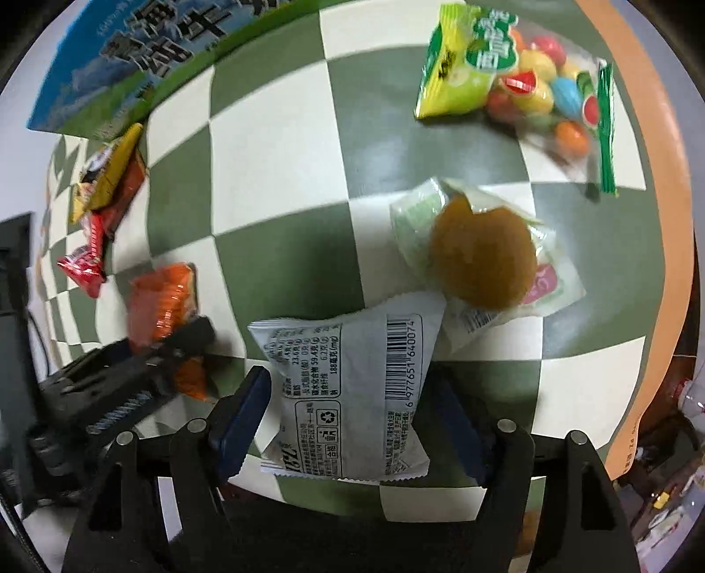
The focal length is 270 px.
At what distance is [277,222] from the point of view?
12.3 centimetres

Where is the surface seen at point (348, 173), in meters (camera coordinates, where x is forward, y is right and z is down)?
(0.108, -0.001, -0.054)

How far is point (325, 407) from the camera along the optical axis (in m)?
0.10

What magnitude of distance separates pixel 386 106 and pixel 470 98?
38 millimetres

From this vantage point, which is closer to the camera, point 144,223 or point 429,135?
point 429,135

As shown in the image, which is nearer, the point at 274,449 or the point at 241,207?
the point at 274,449

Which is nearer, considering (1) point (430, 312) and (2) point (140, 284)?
(1) point (430, 312)

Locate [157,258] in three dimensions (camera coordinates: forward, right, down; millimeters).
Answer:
(158, -137, -29)

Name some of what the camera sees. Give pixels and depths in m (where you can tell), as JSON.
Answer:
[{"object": "clear-wrapped round brown cake", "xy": [482, 256]}, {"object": "grey-white packet", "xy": [348, 392], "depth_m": 0.100}]

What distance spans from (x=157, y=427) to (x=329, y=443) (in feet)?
0.67

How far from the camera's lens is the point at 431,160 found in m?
0.10

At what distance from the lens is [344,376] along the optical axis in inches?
3.95

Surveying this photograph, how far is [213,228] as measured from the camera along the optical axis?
0.446 ft

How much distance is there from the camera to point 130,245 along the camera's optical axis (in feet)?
0.56

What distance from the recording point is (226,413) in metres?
0.08

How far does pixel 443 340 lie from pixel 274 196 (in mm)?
101

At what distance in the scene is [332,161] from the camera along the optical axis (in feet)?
0.36

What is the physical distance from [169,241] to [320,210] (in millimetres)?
114
